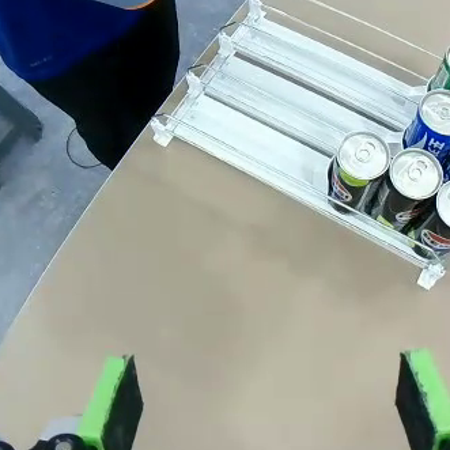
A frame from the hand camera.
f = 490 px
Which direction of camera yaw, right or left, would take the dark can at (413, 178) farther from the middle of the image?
left

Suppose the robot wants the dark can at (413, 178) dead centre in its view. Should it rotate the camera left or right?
right

